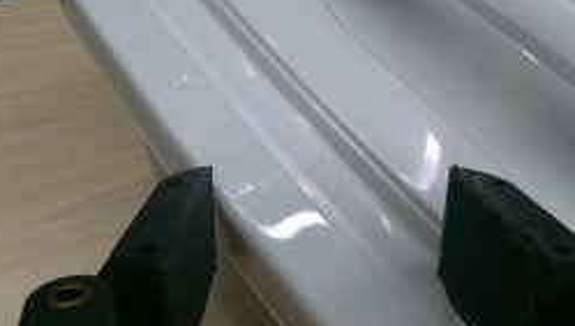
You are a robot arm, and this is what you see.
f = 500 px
### hey which is further back, the spot at (5, 285) or the spot at (416, 218)
spot at (5, 285)

### At what distance from the camera does the spot at (335, 130) appear? Use mm. Just the number.
151

### Of the spot at (299, 246) and the spot at (153, 243), which has the smaller depth?
spot at (153, 243)

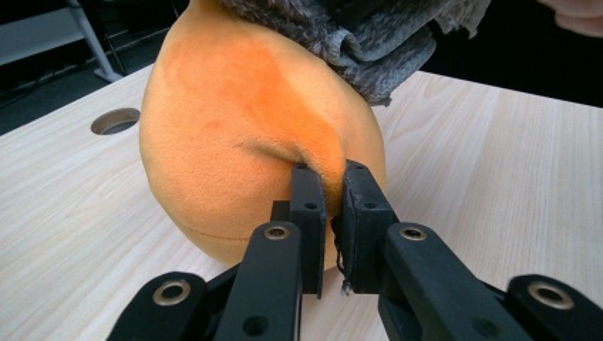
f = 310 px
### hey which is further back, the spot at (222, 36) or the spot at (552, 235)
spot at (552, 235)

### At what distance from the camera does the spot at (24, 36) appear? Use mm. Just the number.
1463

### Of the spot at (306, 176) and the spot at (169, 230), which has the smaller depth?
spot at (306, 176)

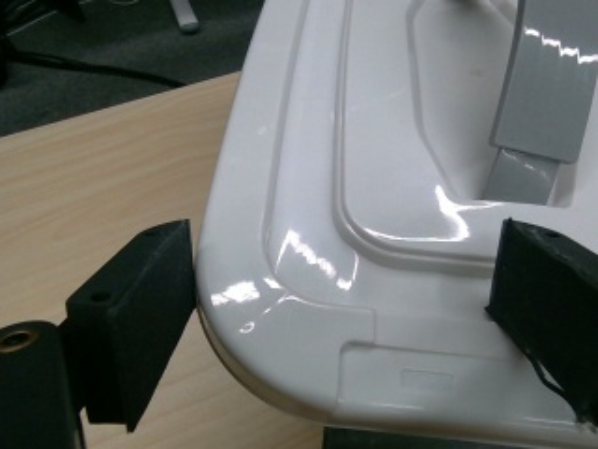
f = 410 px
### hey which is further back, the spot at (238, 27) or the spot at (486, 341)
spot at (238, 27)

### At what distance from the camera does the spot at (109, 391) appear? Use mm. Just the number.
68

### Of the spot at (49, 25) and the spot at (73, 219), which has the smaller depth?
spot at (73, 219)

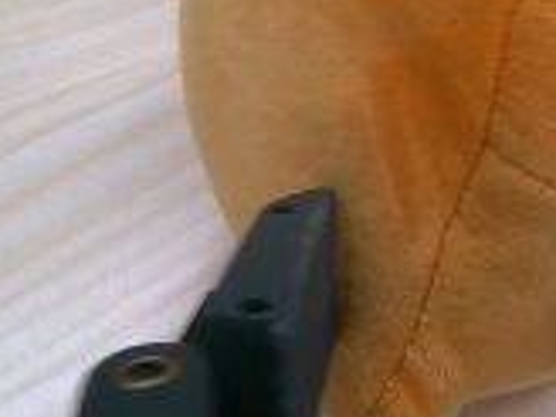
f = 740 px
### At what distance from the camera does the spot at (150, 350) appear? Use mm. Just the number.
75

### Of the spot at (198, 347) and the spot at (93, 215), which has the smaller depth?
spot at (198, 347)

